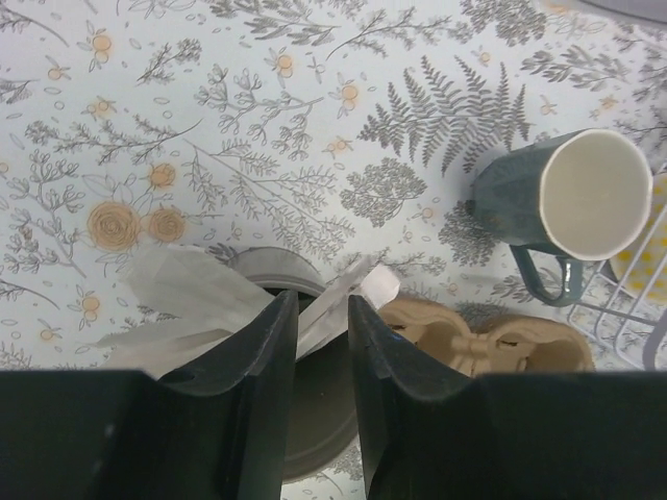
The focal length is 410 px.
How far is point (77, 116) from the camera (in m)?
0.31
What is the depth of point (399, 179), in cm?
35.4
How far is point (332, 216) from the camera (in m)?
0.35
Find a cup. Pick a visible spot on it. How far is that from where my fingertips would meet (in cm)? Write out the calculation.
Where the fingertips would meet: pixel (321, 303), depth: about 14.9 cm
Cup: pixel (568, 197), depth: about 27.0 cm
Forward = object depth - fingertip depth = 27.0 - 14.9 = 12.1 cm
Right of the fingertips: about 16.4 cm
Down from the fingertips: about -5.6 cm
Total distance = sqrt(forward^2 + right^2 + down^2) = sqrt(12.1^2 + 16.4^2 + (-5.6)^2) = 21.1 cm
